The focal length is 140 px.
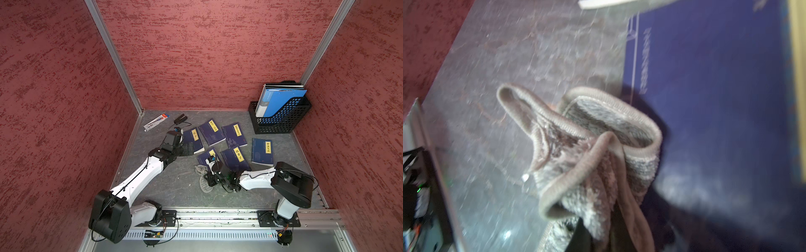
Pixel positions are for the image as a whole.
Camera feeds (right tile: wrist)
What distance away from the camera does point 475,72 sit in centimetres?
25.8

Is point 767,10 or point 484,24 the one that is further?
point 484,24

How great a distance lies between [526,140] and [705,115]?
0.171 meters

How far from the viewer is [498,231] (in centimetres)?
15.6

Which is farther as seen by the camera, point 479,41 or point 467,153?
point 479,41

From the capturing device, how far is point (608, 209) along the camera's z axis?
6.3 cm

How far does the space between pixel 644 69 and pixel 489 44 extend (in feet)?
0.973

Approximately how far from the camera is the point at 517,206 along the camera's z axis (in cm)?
15.1

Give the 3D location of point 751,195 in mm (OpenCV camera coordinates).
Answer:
(75, 33, 71)

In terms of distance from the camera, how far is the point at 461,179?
20.9cm

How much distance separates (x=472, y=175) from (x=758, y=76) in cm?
30.9

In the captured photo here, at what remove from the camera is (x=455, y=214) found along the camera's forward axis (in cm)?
19.9

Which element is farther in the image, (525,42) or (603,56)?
(525,42)

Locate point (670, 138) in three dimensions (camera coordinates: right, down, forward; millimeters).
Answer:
(44, 8, 90)

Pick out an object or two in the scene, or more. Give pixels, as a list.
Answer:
- crumpled grey cloth (588, 153)

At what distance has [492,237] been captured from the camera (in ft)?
0.519

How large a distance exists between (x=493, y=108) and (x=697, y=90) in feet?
0.822

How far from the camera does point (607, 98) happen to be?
0.086 m
